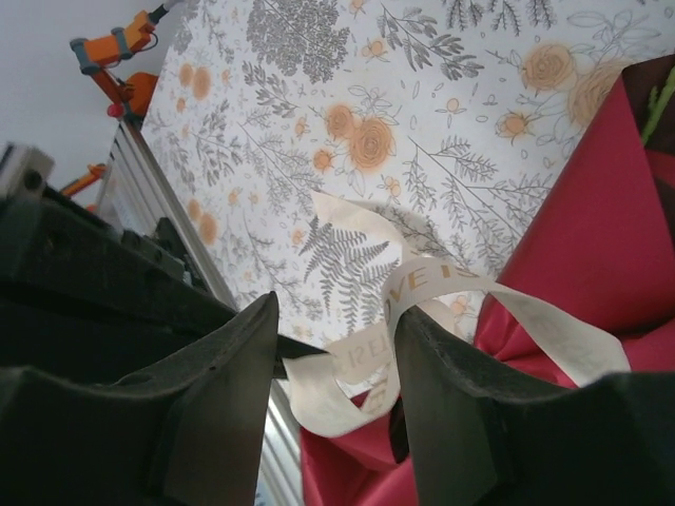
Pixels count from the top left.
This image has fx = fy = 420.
**Question:** Is the rose near column 550, row 69 down or up from the cream ribbon near column 586, row 352, going by the image?
**Answer:** up

**Question:** Does the cream ribbon near column 586, row 352 lie closer to the camera than the rose near column 550, row 69, or farther from it?
**Answer:** closer

**Question:** From the rose near column 550, row 69, is the gripper toward the left or right edge of the image?
**Answer:** left

**Question:** Can you say whether moving the gripper left would take it toward the cream ribbon near column 586, row 352? Yes or no?
**Answer:** No.

